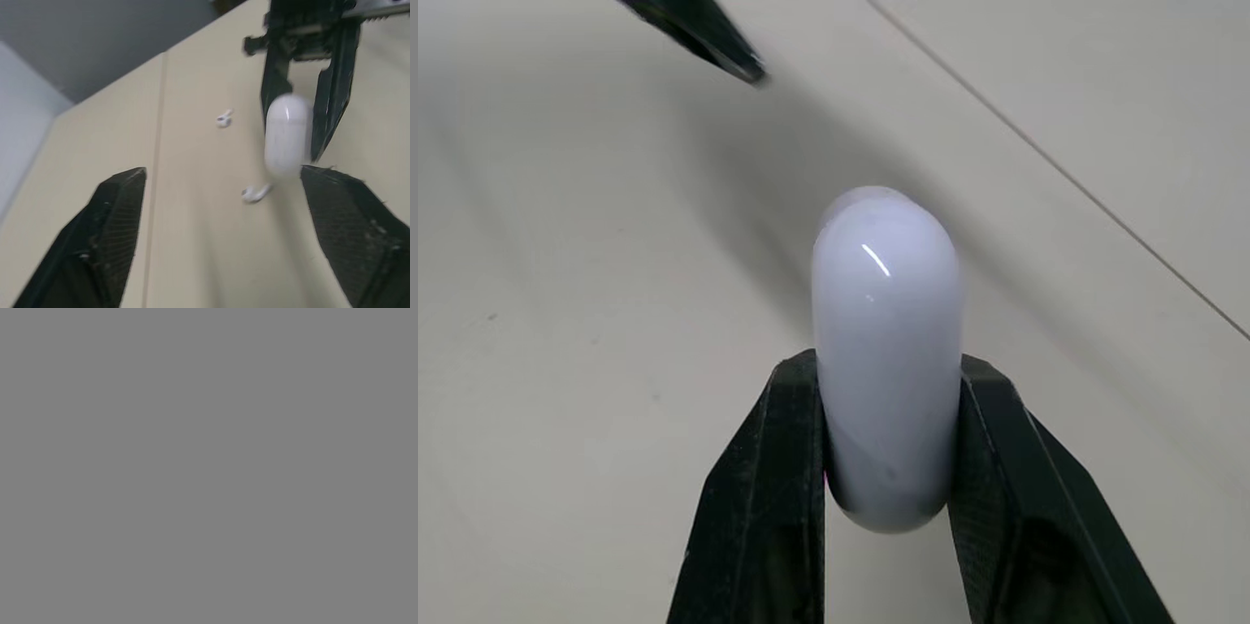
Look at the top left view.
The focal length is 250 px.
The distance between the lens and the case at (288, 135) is 12.9 cm.
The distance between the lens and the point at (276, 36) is 15.4 cm.
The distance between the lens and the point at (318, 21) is 13.7 cm.
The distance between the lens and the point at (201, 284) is 22.0 cm.
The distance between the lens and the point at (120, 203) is 7.0 cm.
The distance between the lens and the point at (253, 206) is 24.0 cm.
